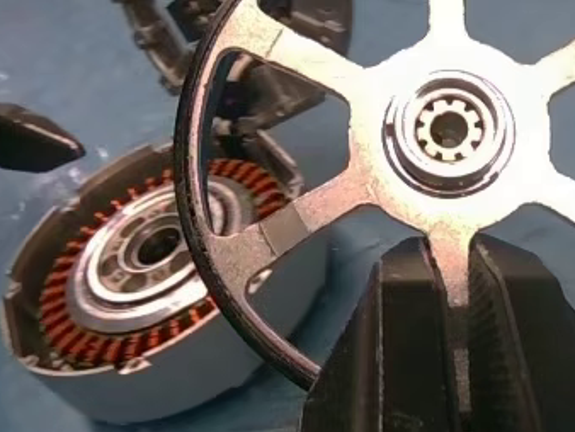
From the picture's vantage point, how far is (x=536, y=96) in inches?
3.71

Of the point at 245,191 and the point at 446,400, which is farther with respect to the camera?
the point at 245,191

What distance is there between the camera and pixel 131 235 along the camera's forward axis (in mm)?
220

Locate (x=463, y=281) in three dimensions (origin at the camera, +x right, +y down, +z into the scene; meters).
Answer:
(0.025, 0.009, 0.095)

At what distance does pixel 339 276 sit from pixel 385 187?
0.356ft

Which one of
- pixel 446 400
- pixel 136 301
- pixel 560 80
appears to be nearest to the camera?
pixel 446 400

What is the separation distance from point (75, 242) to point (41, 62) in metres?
0.22

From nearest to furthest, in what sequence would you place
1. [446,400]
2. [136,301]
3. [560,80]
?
1. [446,400]
2. [560,80]
3. [136,301]

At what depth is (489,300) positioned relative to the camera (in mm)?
79

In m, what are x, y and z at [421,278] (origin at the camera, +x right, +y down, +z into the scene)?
(0.016, 0.008, 0.081)

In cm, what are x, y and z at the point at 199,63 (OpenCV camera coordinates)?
(-1.3, -2.3, 10.4)

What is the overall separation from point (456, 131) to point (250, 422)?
11.4cm

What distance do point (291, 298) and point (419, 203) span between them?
0.300 feet

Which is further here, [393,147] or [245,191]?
[245,191]

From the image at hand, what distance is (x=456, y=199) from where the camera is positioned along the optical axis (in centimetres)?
9.6

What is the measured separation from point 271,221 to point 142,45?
14.2 centimetres

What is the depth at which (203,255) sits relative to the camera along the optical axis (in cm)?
10.2

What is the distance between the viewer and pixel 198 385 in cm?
18.0

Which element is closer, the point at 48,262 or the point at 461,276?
the point at 461,276

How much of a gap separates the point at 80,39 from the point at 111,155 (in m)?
0.14

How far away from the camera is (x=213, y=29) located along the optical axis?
10.3cm

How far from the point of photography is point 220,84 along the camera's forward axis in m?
0.11

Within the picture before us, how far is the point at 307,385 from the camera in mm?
97
